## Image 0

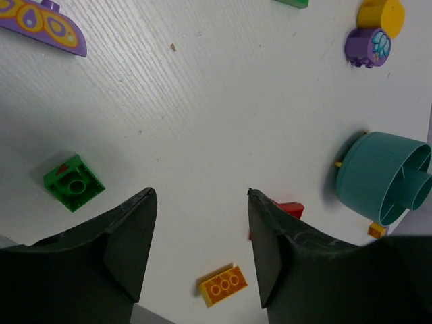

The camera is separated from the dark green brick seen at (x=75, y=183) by 210 millimeters.
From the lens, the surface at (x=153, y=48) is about 222 millimeters away.
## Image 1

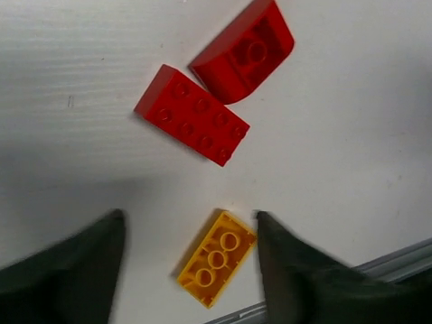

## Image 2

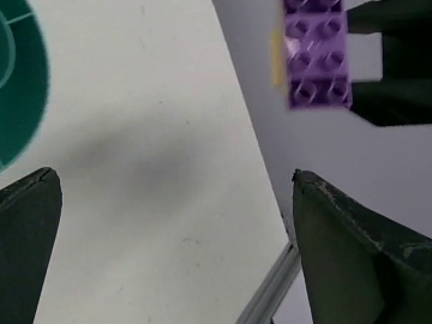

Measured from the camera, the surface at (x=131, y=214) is 482 millimeters away.
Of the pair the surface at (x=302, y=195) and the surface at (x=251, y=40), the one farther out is the surface at (x=251, y=40).
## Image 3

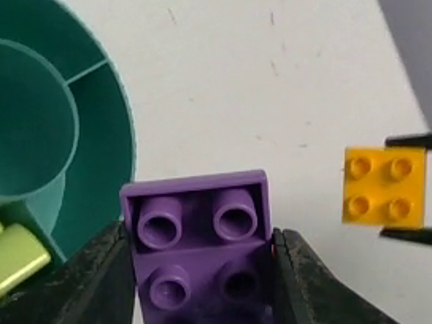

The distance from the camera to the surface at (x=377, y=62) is 616 millimeters.
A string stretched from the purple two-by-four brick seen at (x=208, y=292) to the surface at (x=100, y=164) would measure 185 millimeters.
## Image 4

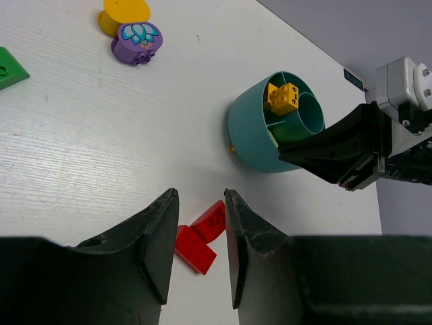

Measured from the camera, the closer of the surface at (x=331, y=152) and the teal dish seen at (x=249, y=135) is the surface at (x=331, y=152).
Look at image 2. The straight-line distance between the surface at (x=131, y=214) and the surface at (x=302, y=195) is 364 millimeters.
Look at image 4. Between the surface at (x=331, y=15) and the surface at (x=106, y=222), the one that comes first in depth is the surface at (x=106, y=222).
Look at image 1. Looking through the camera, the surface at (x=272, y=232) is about 115 millimeters away.
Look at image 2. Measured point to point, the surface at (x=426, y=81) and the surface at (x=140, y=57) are 340 millimeters apart.
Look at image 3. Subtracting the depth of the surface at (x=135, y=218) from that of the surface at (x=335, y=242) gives 389 millimeters.
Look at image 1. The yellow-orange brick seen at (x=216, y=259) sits 256 millimeters from the camera.
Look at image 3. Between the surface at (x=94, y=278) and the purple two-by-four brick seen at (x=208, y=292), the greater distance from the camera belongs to the purple two-by-four brick seen at (x=208, y=292).
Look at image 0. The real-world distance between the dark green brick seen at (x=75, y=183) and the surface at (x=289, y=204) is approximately 314 millimeters.
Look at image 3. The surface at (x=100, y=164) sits 316 millimeters from the camera.
